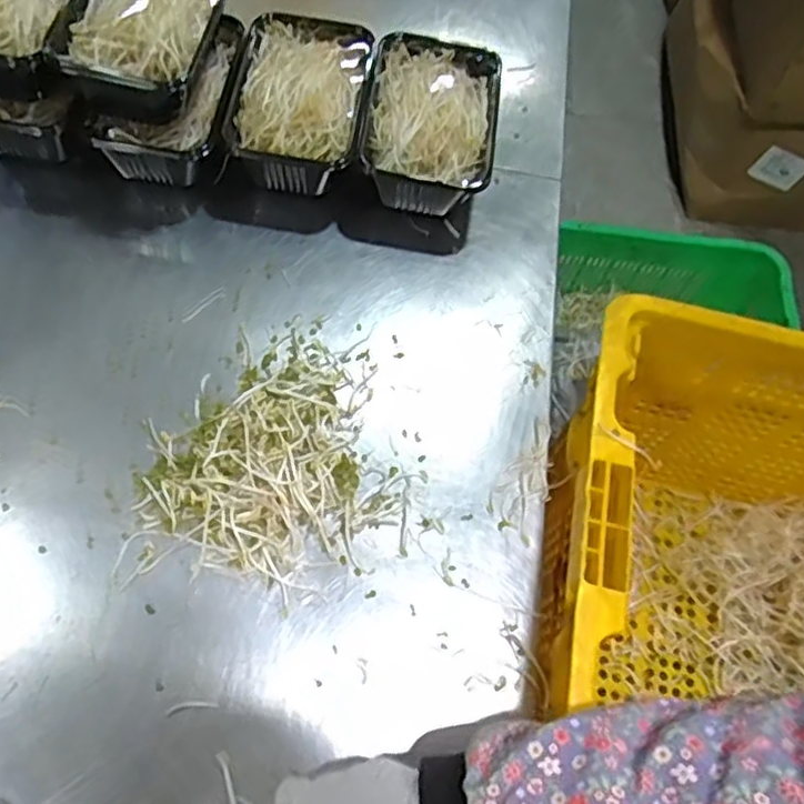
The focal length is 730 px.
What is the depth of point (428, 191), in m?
0.671
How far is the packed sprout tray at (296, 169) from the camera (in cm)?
70.2
